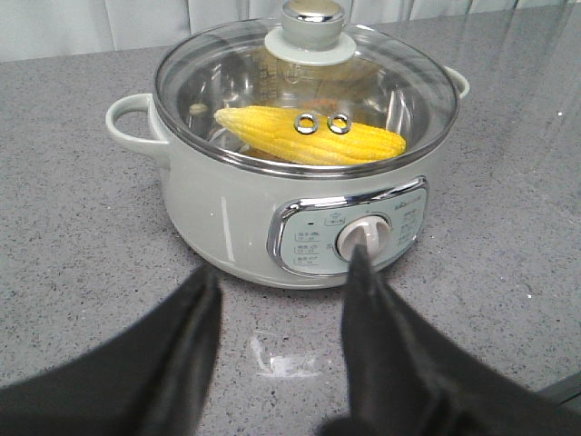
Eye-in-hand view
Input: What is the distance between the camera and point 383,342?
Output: 0.10 meters
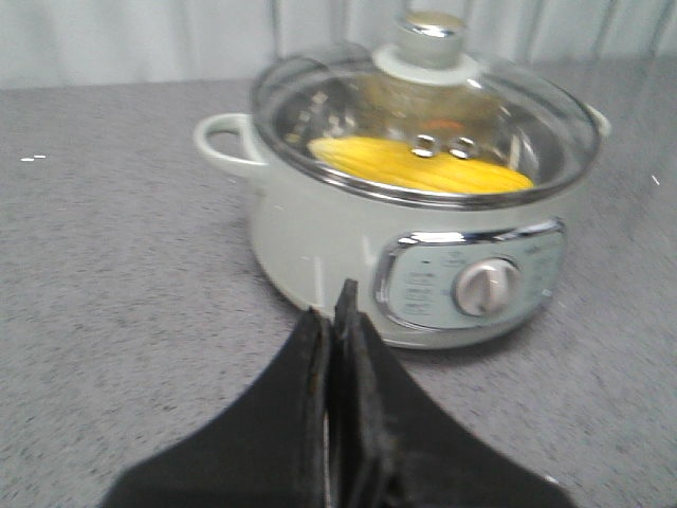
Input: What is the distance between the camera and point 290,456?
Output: 0.06 meters
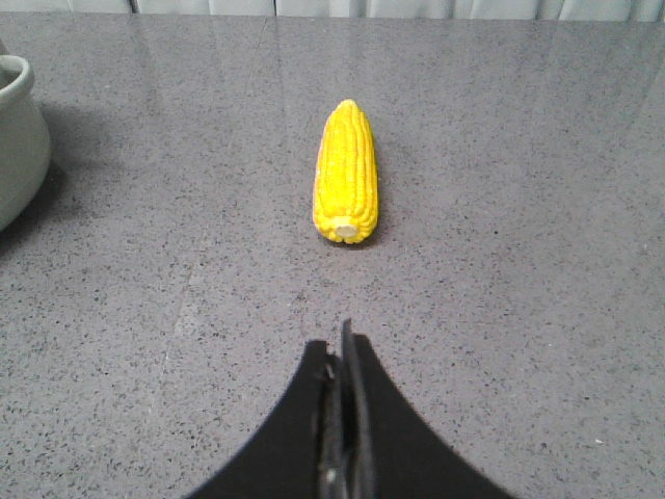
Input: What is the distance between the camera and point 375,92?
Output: 0.57 meters
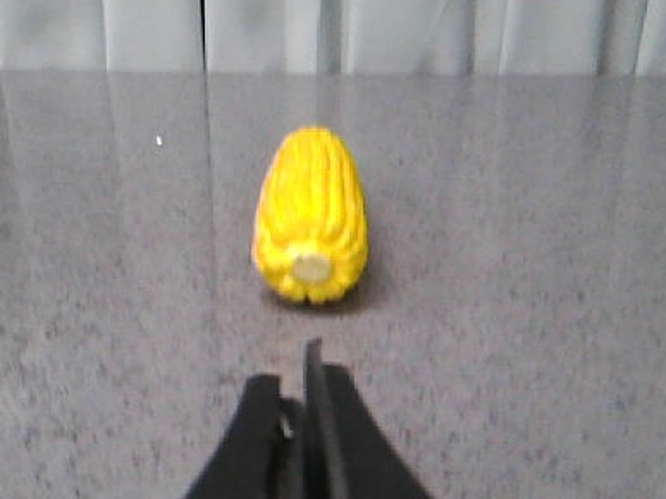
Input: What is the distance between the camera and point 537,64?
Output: 0.77 meters
